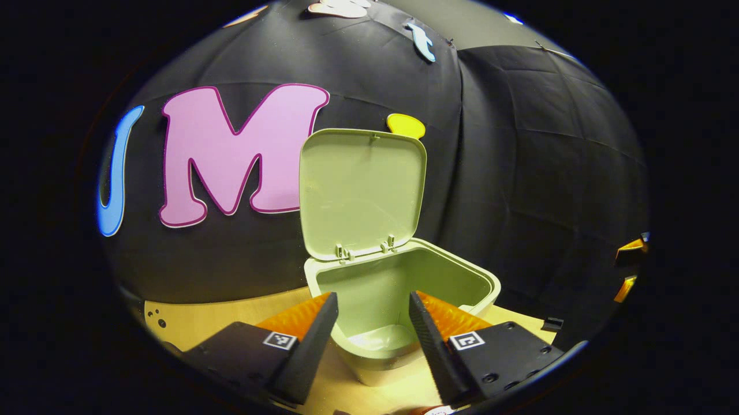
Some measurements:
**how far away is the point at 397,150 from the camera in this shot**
The point at 397,150 sits about 26.3 centimetres away.

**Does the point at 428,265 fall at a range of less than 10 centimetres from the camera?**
No.

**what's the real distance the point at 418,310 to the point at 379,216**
Close to 18.8 centimetres.

